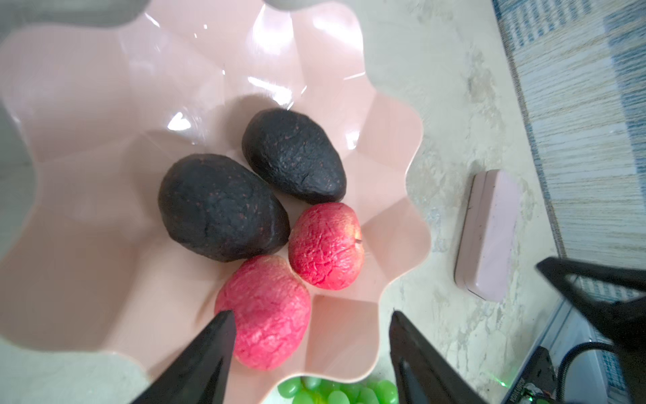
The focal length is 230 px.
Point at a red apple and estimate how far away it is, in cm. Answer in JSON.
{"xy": [326, 248], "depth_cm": 14.6}
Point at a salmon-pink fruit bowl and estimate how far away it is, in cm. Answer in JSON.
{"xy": [149, 91], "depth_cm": 13.6}
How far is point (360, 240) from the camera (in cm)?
15.7
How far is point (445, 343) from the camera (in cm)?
28.7
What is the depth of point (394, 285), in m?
0.257
